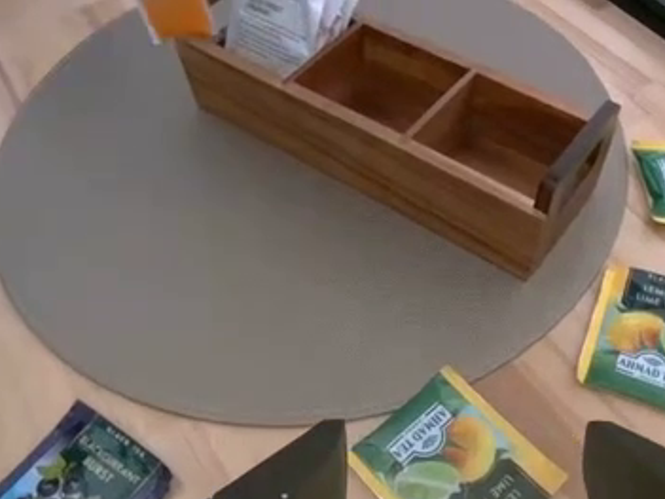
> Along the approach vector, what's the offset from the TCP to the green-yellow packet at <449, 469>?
138 mm.
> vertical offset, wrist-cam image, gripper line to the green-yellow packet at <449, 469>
Down 92 mm.
